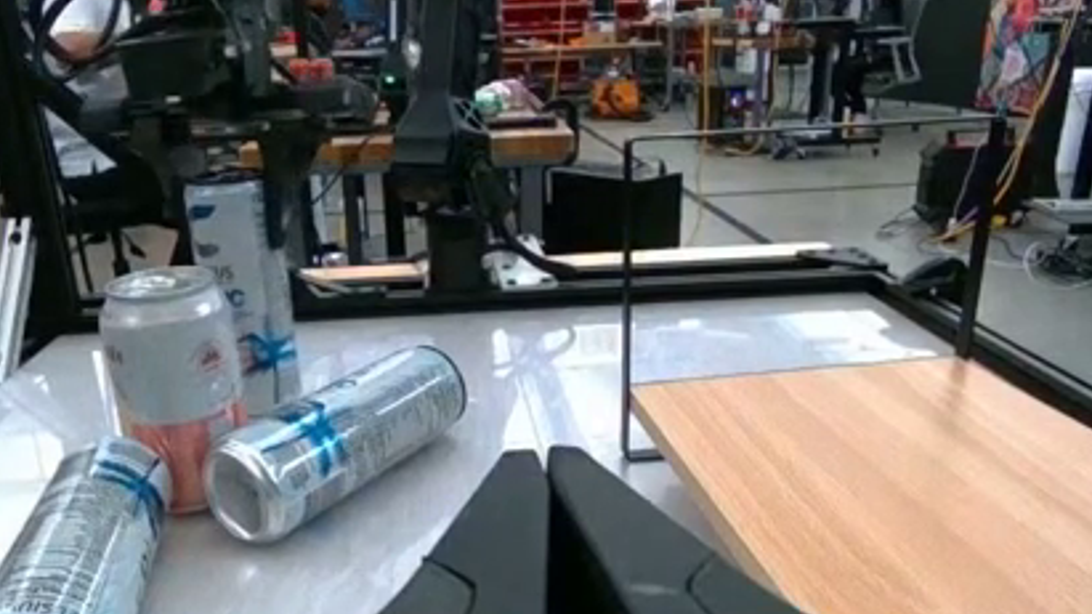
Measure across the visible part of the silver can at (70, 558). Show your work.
Real size ≈ 5.5 cm
Endpoints: (21, 529), (140, 599)
Size in pixels = √((140 − 21)² + (599 − 529)²) = 138 px
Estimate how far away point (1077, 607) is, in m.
0.291
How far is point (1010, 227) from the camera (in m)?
3.486
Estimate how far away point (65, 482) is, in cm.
38.6
